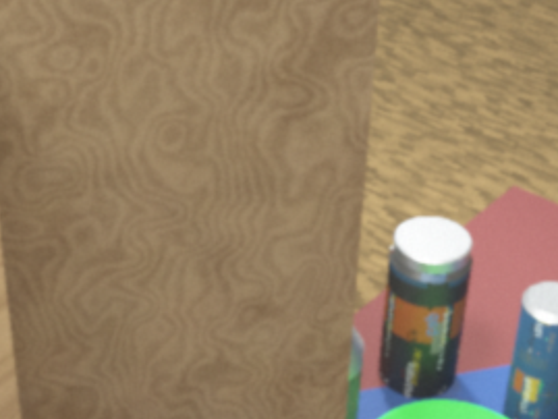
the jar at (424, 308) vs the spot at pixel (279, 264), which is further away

The jar at (424, 308)

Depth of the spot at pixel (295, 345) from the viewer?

About 72.2 cm

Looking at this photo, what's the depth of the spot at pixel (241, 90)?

About 61.9 cm

